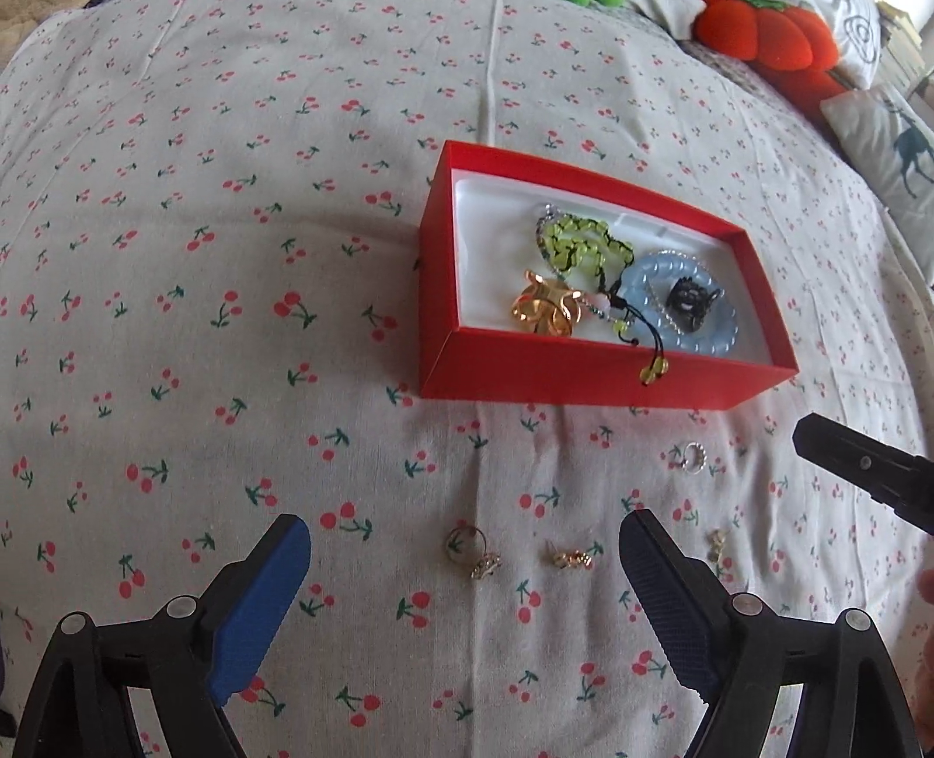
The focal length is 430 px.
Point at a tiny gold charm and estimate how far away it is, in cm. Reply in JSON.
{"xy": [546, 306], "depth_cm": 15.5}
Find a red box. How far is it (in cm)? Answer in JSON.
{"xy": [465, 361], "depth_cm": 14.5}
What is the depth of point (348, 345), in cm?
16.8
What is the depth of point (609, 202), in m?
0.189
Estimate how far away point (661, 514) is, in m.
0.183
